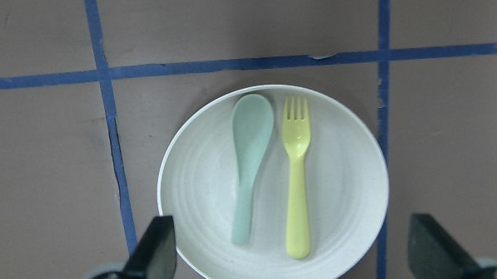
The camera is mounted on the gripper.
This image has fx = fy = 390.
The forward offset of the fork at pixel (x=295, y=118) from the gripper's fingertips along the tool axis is 0.189 metres.
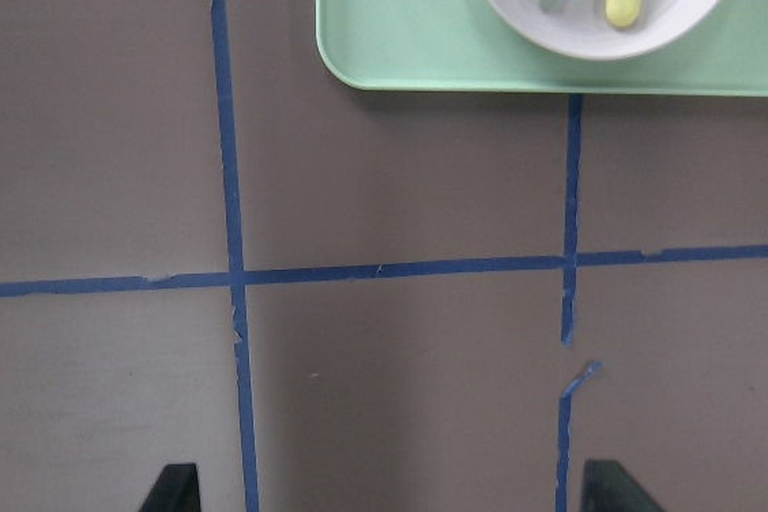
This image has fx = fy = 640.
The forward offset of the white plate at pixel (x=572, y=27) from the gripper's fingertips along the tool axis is 0.316 metres.
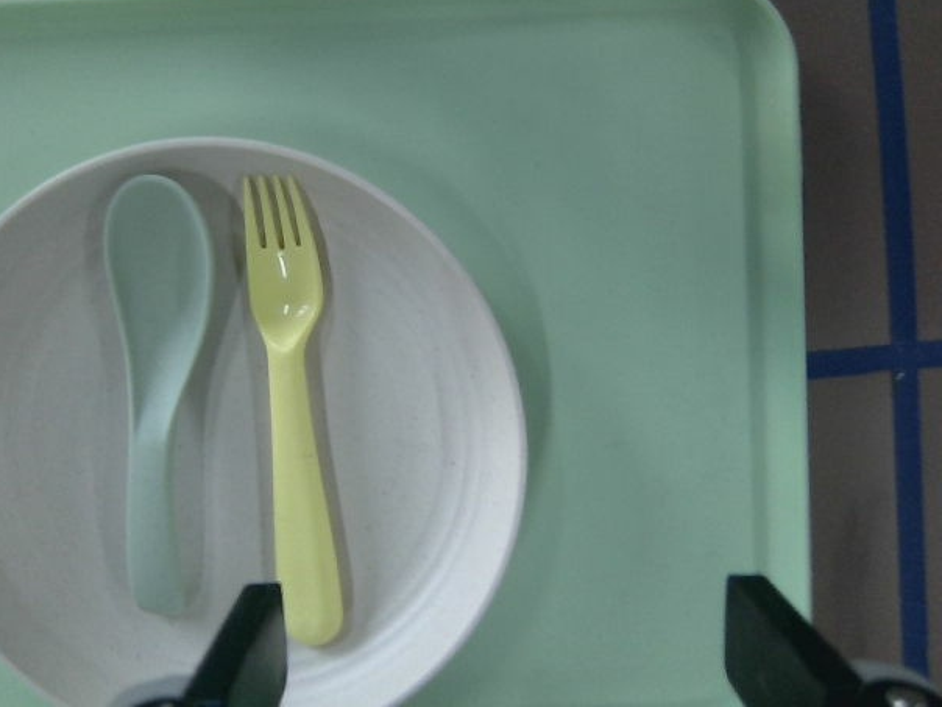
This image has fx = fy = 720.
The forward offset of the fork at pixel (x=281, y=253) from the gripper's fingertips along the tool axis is 0.085 metres.
